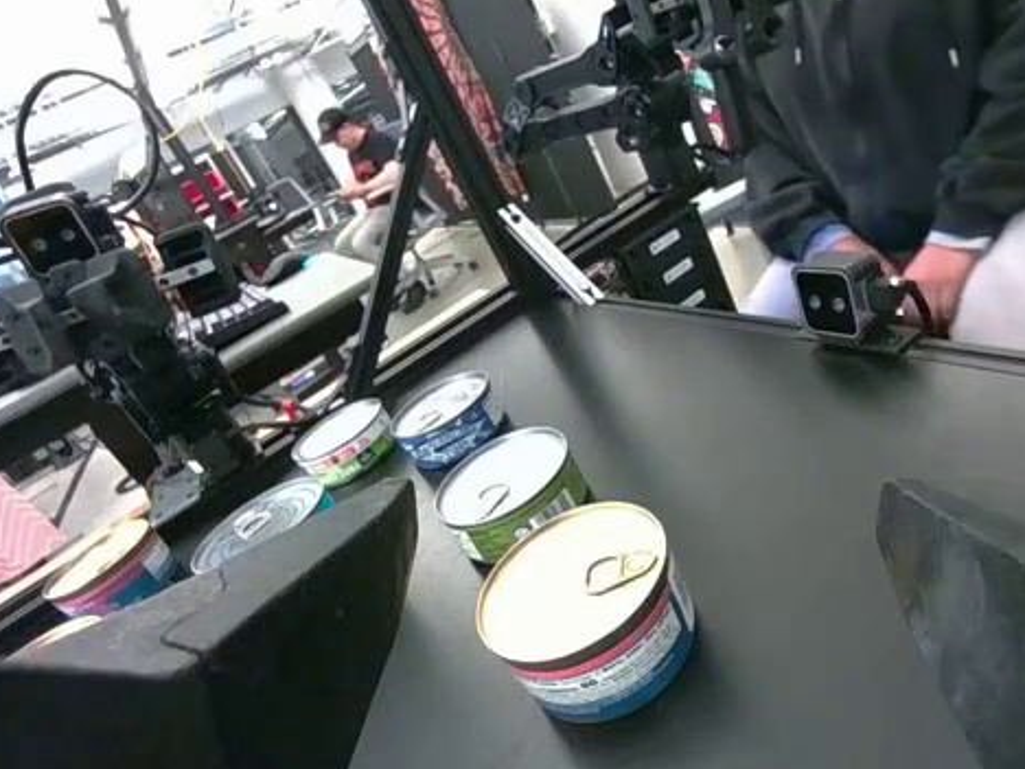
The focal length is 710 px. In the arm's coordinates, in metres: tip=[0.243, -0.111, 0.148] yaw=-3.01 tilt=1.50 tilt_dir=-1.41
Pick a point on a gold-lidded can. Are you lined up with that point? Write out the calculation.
Gold-lidded can: pixel (585, 607)
Spot straight below the gripper: below the image
Error right in the image ~ -0.061 m
Error up in the image ~ 0.118 m
Image right, in the arm's axes = (cos(yaw), sin(yaw)) = (cos(-3.01), sin(-3.01)) = (-0.991, -0.131)
Image up, in the arm's axes = (-sin(yaw), cos(yaw)) = (0.131, -0.991)
Move = error right * image right + error up * image up = -0.061 * (-0.991, -0.131) + 0.118 * (0.131, -0.991) = (0.076, -0.109) m
Target = tip + move = (0.243, -0.111) + (0.076, -0.109) = (0.319, -0.220) m
Length of the move = sqrt(0.076**2 + (-0.109)**2) = 0.133 m
Lined up (within 0.02 m)? 0.133 >= 0.02, so no
